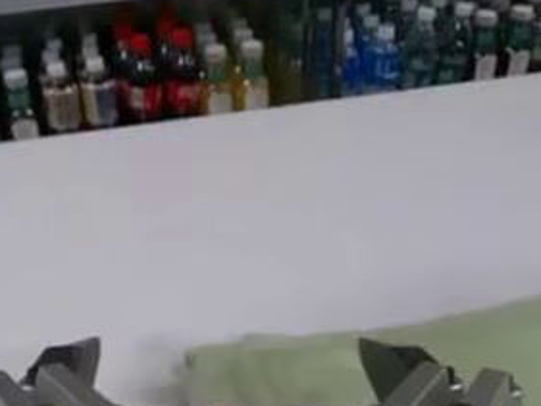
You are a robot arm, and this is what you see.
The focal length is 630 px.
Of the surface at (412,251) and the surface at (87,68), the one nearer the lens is the surface at (412,251).
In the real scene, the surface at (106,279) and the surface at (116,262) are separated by 1.3 centimeters, point to point.
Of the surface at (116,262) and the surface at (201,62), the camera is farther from the surface at (201,62).
